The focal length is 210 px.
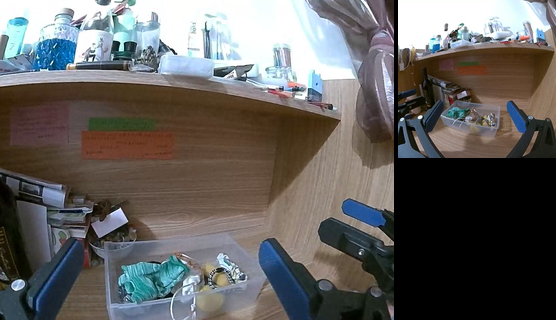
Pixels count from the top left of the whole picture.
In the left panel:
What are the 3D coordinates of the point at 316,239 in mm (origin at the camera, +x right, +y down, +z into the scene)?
(306, 188, 444)

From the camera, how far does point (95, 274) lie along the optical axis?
338 mm

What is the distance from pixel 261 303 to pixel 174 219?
0.297 m

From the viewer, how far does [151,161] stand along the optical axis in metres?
0.471

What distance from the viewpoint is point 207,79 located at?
0.256 metres

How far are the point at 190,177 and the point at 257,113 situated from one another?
25.5cm

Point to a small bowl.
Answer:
[98,251]

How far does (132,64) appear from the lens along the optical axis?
0.226 meters

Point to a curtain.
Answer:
[392,72]

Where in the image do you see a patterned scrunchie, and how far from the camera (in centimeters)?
[228,267], 34.0 centimeters

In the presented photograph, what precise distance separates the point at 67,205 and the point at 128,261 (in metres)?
0.160

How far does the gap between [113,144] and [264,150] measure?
15.89 inches

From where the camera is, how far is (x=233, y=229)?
1.958 feet

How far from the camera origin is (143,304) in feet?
0.701

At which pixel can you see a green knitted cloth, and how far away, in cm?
(149,276), 25.4 cm

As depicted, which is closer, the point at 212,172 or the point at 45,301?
the point at 45,301

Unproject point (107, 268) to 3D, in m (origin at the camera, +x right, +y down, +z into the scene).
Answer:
(-0.131, 0.163, 0.267)

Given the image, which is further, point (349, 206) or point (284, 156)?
point (284, 156)

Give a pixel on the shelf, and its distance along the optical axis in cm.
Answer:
(137,83), 22.9 cm

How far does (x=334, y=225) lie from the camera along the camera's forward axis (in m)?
0.120

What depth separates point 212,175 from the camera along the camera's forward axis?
1.769 ft

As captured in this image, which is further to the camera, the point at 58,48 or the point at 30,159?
the point at 30,159
